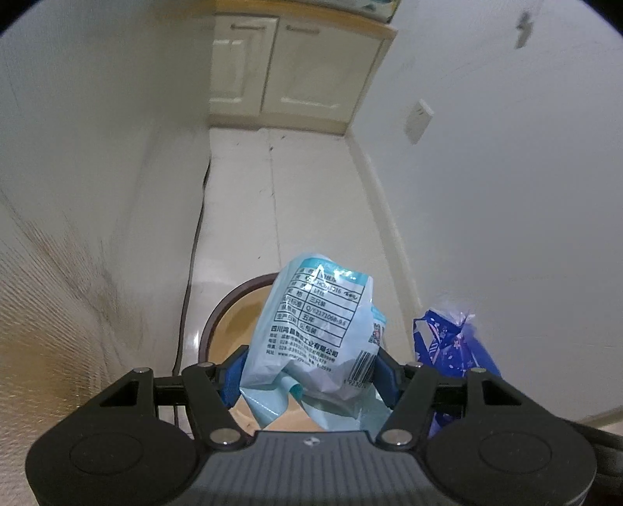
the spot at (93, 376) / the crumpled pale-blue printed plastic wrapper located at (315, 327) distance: 8.6 inches
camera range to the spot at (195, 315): 23.5 inches
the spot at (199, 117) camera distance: 22.9 inches
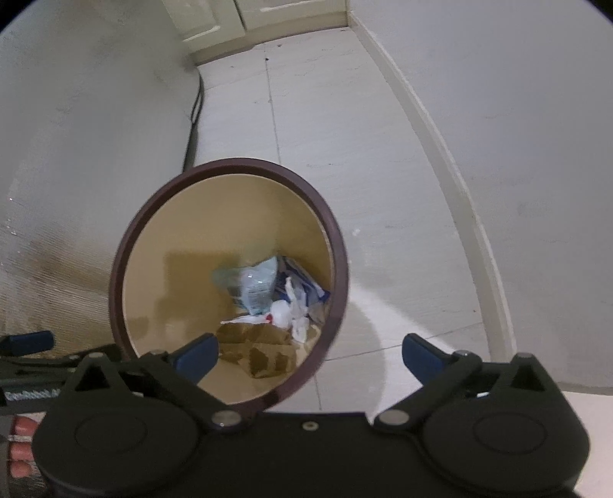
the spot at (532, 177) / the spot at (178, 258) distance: 17.8 inches
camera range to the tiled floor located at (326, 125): 23.2 inches
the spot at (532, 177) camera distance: 9.8 inches
